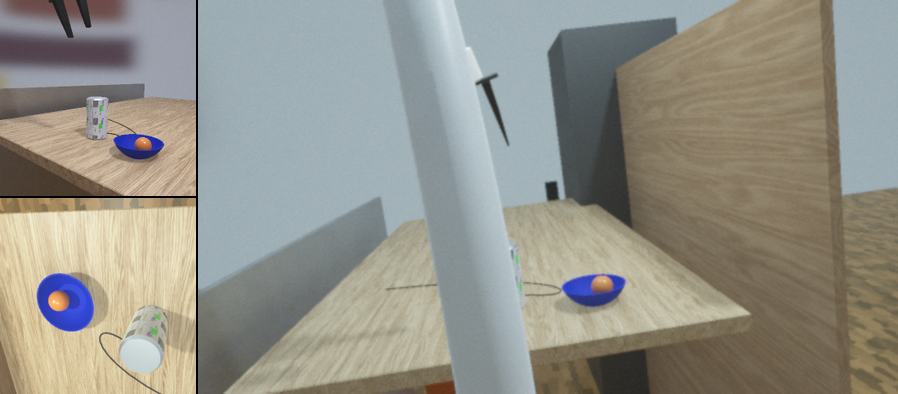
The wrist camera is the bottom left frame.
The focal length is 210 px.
How far is the bowl at pixel <77, 305> located from the can at pixel <145, 340>? (in cm) A rough figure will do. Format: JSON
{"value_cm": 20}
Need depth of the bowl at pixel <77, 305> from the camera. (in cm) A rough figure will do. Format: JSON
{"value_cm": 44}
Tell me the distance from the viewpoint to the can at pixel <145, 340>. (in cm) A rough figure will do. Format: JSON
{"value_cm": 28}
